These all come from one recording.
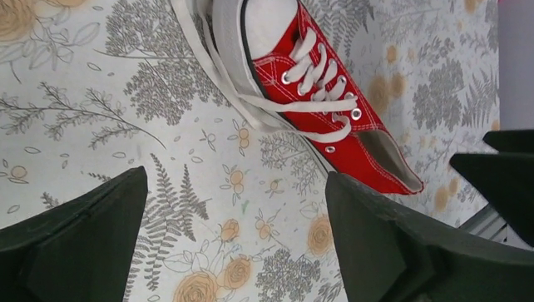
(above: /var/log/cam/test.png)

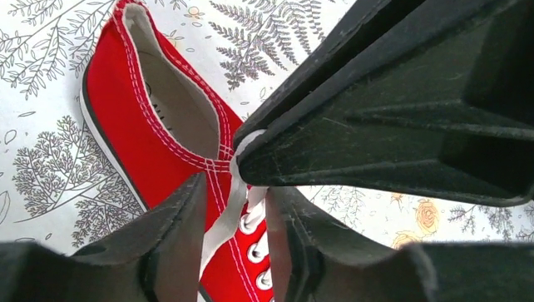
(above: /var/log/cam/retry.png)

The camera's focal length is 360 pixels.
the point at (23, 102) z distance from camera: 0.19 meters
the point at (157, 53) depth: 0.17 meters
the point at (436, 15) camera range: 0.08 meters
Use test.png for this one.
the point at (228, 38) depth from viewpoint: 0.24 meters
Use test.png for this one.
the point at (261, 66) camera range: 0.25 meters
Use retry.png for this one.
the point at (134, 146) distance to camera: 0.17 meters
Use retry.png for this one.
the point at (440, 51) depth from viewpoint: 0.08 meters
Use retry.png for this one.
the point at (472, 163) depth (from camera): 0.11 meters
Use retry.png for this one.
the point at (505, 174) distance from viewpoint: 0.10 meters
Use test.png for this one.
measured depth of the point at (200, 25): 0.26 meters
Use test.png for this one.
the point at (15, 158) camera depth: 0.19 meters
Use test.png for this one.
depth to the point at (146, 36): 0.24 meters
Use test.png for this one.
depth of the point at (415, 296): 0.08 meters
